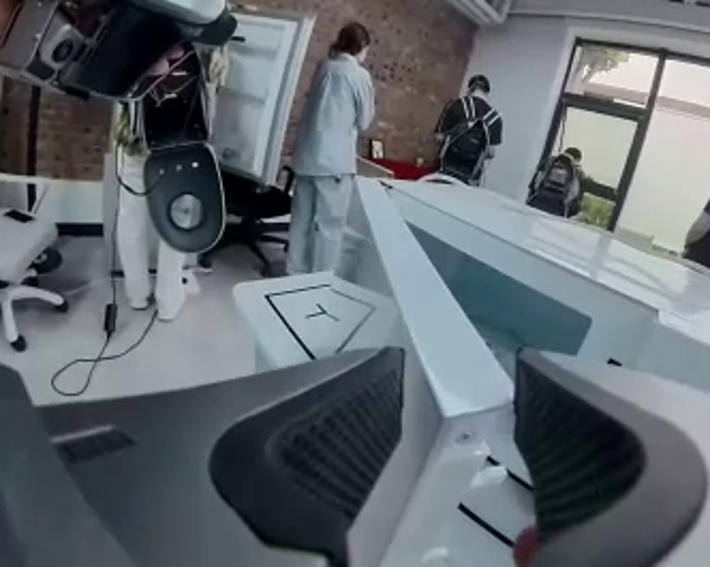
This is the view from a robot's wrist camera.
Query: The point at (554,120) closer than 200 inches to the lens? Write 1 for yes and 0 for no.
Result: 1
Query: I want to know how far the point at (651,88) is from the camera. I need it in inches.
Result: 68.4 inches or so.
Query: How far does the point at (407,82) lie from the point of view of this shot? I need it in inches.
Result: Estimated at 110.1 inches.
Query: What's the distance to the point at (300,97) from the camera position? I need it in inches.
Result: 93.9 inches.
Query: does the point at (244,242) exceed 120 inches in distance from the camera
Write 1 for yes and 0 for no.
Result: 0
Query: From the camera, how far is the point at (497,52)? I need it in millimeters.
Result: It's 2692 millimeters away.
